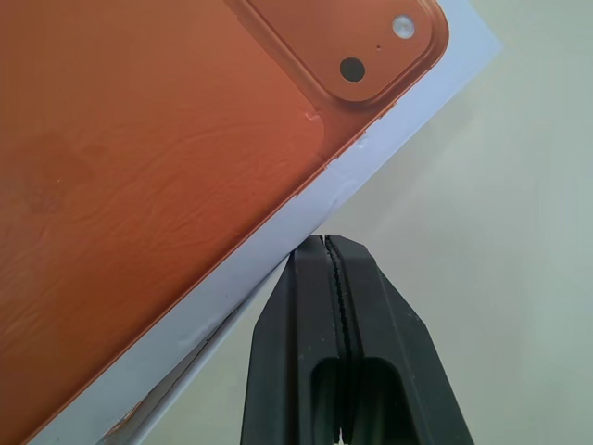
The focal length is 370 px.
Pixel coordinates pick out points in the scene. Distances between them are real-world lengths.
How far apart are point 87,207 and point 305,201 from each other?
0.169ft

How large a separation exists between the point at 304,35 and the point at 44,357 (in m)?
0.100

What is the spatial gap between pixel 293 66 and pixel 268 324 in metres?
0.067

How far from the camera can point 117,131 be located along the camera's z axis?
8.8 centimetres

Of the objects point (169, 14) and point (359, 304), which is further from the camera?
point (169, 14)

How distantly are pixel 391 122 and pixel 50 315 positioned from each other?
3.71 inches

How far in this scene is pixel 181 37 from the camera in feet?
0.306

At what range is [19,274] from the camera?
0.081 metres

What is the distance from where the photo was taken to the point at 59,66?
8.7 cm

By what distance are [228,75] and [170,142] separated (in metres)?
0.023

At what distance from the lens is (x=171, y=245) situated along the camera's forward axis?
0.088 m

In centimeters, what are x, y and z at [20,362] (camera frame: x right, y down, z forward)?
(-5.9, 3.1, 7.9)

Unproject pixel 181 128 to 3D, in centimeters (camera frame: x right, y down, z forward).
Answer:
(-2.8, -2.3, 9.1)

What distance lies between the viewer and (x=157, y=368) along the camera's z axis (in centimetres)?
8.1

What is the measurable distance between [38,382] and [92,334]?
0.015 m

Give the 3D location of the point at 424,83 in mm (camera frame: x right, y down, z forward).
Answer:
(36, -38, 99)

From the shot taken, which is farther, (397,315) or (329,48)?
(329,48)

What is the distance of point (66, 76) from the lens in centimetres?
8.7

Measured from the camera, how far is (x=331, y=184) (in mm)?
92

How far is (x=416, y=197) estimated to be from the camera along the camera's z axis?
143 mm
